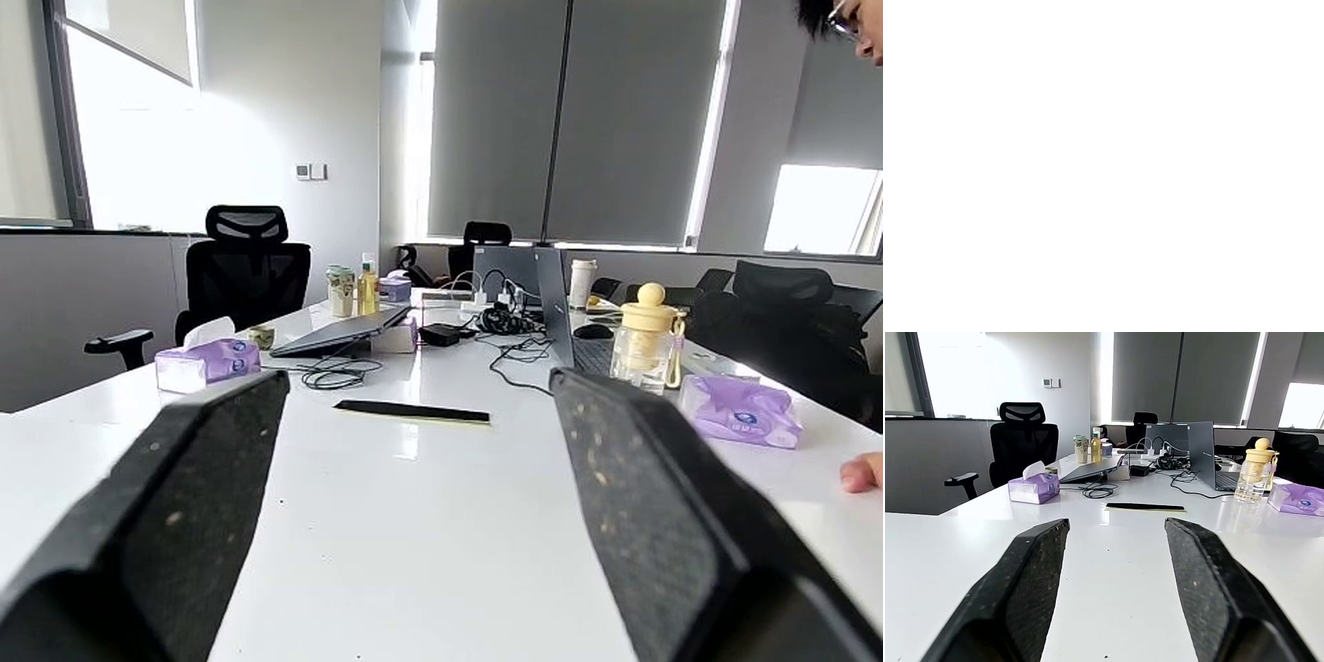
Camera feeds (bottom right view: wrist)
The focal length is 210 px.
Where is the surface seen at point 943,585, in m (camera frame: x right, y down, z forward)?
(-0.231, 0.104, 0.286)

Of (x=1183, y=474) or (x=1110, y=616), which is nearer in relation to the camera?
(x=1110, y=616)

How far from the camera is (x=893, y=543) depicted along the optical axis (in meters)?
0.377

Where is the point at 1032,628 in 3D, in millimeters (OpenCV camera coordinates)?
(-24, 36, 63)

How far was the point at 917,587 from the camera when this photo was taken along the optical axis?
28.1 centimetres

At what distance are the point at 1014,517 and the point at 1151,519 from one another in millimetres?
333

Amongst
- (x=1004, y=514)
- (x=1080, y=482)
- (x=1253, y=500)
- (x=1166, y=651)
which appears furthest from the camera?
(x=1080, y=482)

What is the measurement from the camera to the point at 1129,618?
0.249 metres

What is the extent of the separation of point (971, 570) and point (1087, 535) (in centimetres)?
20.2

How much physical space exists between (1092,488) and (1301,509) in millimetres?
604

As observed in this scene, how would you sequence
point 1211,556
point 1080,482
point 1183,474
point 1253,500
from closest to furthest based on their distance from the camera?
point 1211,556 < point 1253,500 < point 1080,482 < point 1183,474

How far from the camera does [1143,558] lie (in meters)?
0.359

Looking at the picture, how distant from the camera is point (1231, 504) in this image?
623mm

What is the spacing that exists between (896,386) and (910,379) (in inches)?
5.05

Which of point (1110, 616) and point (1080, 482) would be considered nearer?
point (1110, 616)

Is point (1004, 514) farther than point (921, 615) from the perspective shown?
Yes

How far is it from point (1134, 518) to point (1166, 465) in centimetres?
62.9

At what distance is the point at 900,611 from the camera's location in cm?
24.4

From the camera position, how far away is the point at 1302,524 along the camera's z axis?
0.503 meters

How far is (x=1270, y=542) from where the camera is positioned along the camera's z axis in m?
0.425

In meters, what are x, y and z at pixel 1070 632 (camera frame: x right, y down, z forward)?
(-0.045, 0.134, 0.230)

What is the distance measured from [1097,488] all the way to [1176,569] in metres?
0.642

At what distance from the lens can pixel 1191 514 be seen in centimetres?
54.7
